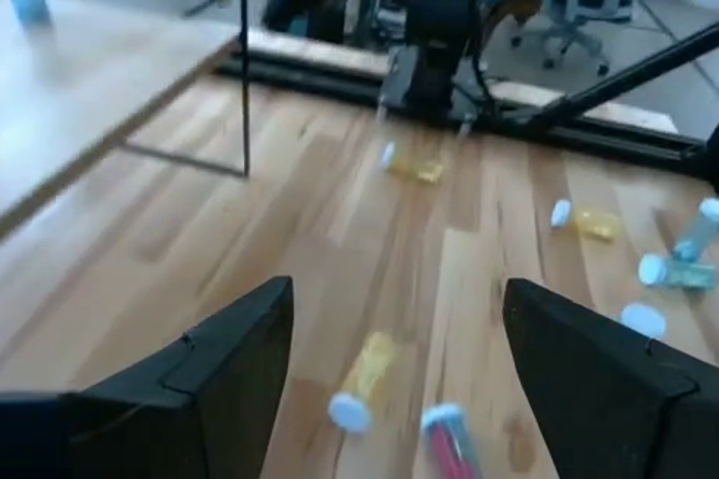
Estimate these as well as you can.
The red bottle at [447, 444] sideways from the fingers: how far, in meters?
For the red bottle at [447, 444]: 0.038 m to the right.

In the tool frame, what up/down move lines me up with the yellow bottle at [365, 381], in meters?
The up/down offset of the yellow bottle at [365, 381] from the tool axis, in the gripper frame, is 0.156 m down.

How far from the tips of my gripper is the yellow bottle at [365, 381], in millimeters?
It measures 228 mm.

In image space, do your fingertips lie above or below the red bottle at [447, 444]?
In the frame, the fingertips are above the red bottle at [447, 444].

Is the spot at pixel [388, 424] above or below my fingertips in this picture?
The spot at pixel [388, 424] appears below the fingertips in the picture.

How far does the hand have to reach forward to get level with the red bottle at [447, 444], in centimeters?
About 11.9 cm, forward only.

